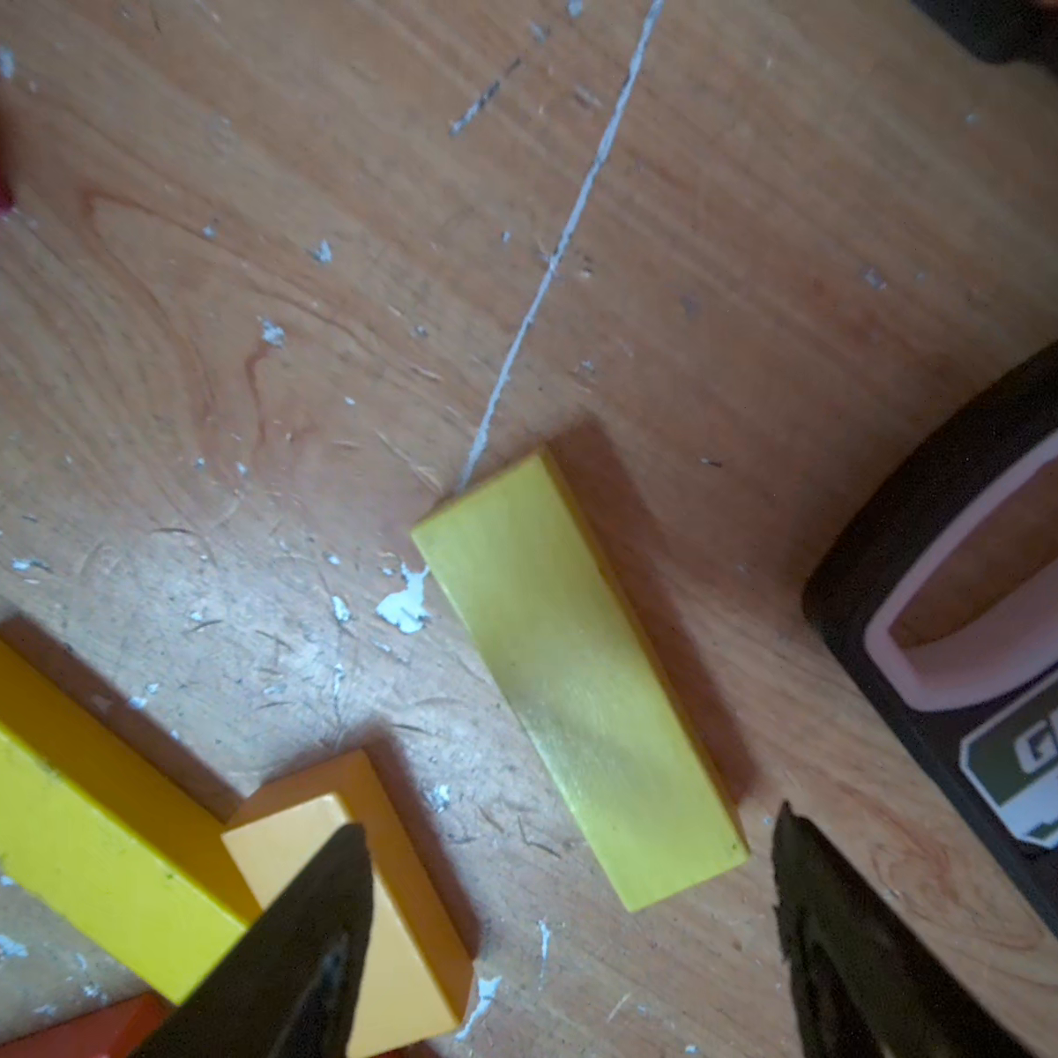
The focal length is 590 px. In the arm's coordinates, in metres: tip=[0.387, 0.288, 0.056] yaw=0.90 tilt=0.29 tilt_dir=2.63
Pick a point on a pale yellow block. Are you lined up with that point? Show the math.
Pale yellow block: at (571, 676)
Going straight down, the gripper lands at: (584, 770)
Gap right in the image ≈ -0.003 m
Gap up in the image ≈ 0.018 m
Image right, in the arm's axes = (cos(yaw), sin(yaw)) = (cos(0.90), sin(0.90)) = (0.622, 0.783)
Image up, in the arm's axes = (-sin(yaw), cos(yaw)) = (-0.783, 0.622)
Move = gap right · image right + gap up · image up = -0.003 · (0.622, 0.783) + 0.018 · (-0.783, 0.622) = (-0.016, 0.009) m
Target = tip + move = (0.387, 0.288) + (-0.016, 0.009) = (0.371, 0.297) m
Length of the move = √((-0.016)² + 0.009²) = 0.018 m
Lined up (within 0.02 m)? 0.018 < 0.02, so yes
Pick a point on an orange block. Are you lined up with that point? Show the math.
Orange block: at (408, 923)
Going straight down, the gripper lands at: (584, 770)
Gap right in the image ≈ -0.038 m
Gap up in the image ≈ -0.036 m
Image right, in the arm's axes = (cos(yaw), sin(yaw)) = (cos(0.90), sin(0.90)) = (0.622, 0.783)
Image up, in the arm's axes = (-sin(yaw), cos(yaw)) = (-0.783, 0.622)
Move = gap right · image right + gap up · image up = -0.038 · (0.622, 0.783) + (-0.036) · (-0.783, 0.622) = (0.005, -0.052) m
Target = tip + move = (0.387, 0.288) + (0.005, -0.052) = (0.392, 0.236) m
Length of the move = √(0.005² + (-0.052)²) = 0.052 m
Lined up (within 0.02 m)? 0.052 ≥ 0.02, so no
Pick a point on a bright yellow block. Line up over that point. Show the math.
Bright yellow block: at (47, 804)
Going straight down, the gripper lands at: (584, 770)
Gap right in the image ≈ -0.115 m
Gap up in the image ≈ -0.012 m
Image right, in the arm's axes = (cos(yaw), sin(yaw)) = (cos(0.90), sin(0.90)) = (0.622, 0.783)
Image up, in the arm's axes = (-sin(yaw), cos(yaw)) = (-0.783, 0.622)
Move = gap right · image right + gap up · image up = -0.115 · (0.622, 0.783) + (-0.012) · (-0.783, 0.622) = (-0.062, -0.098) m
Target = tip + move = (0.387, 0.288) + (-0.062, -0.098) = (0.325, 0.190) m
Length of the move = √((-0.062)² + (-0.098)²) = 0.116 m
Lined up before moving (within 0.02 m)? 0.116 ≥ 0.02, so no
